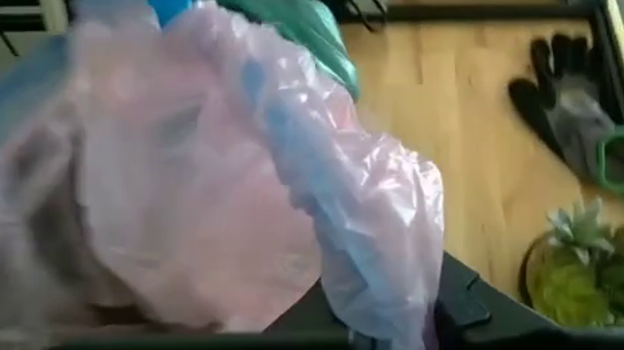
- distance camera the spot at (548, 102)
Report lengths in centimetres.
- approximately 50.9 cm
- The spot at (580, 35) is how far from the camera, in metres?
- approximately 0.549 m
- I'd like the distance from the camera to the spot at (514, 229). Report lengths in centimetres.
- approximately 46.1 cm
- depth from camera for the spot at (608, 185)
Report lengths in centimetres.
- approximately 43.4 cm
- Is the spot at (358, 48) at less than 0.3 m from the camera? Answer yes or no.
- no
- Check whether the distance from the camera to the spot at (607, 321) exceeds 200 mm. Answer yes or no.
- yes
